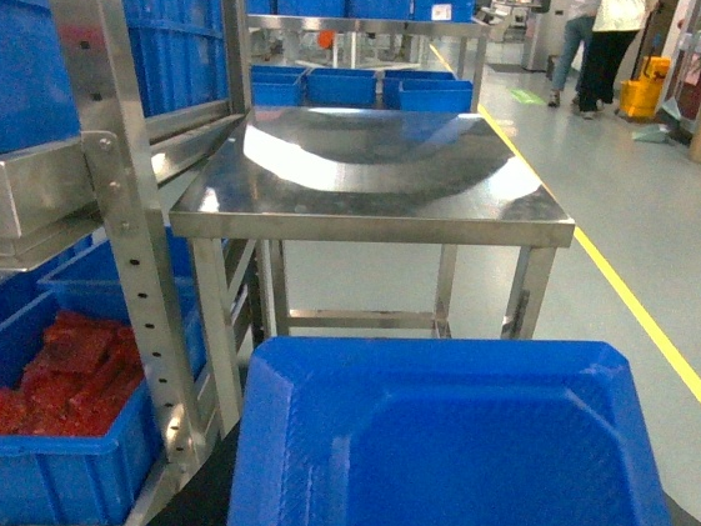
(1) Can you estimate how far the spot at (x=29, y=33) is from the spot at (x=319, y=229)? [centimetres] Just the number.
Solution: 40.1
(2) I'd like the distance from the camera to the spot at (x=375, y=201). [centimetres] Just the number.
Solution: 72.9
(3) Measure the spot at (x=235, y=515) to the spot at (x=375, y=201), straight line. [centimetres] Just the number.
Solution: 67.2
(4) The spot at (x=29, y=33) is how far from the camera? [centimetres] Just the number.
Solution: 59.8
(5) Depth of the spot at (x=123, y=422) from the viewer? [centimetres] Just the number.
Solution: 71.0
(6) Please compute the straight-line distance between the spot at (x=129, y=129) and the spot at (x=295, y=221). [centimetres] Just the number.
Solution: 22.5
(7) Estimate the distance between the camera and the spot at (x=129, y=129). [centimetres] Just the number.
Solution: 55.2
